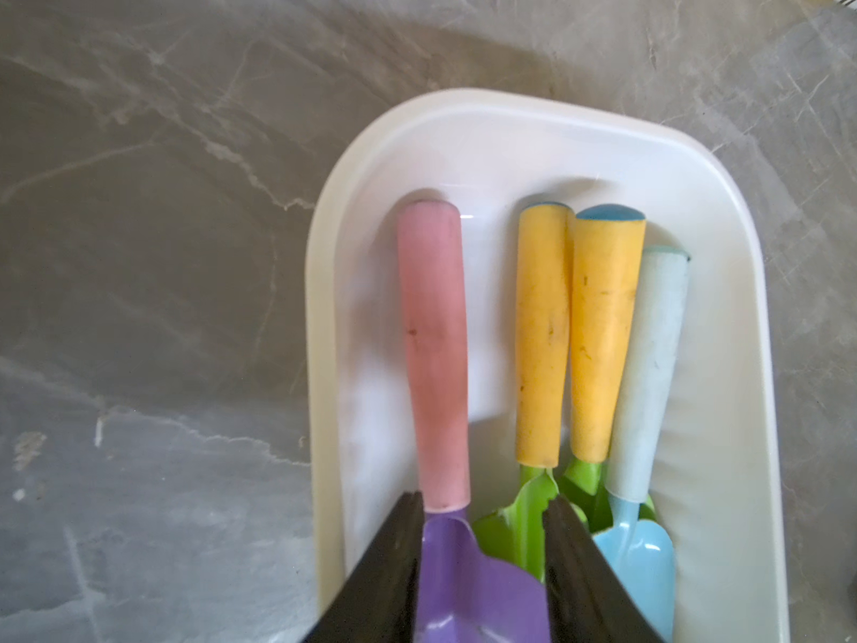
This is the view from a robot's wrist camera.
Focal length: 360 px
The pink handle or the light blue shovel near column 636, row 545: which is farther from the fingertips of the gripper?
=> the light blue shovel
Versus the purple shovel near column 479, row 597, is the light blue shovel near column 636, row 545 further right or further left in the image?
=> right
Moving the purple shovel near column 479, row 597 toward the pink handle: up or down, as seen in the picture?
=> up
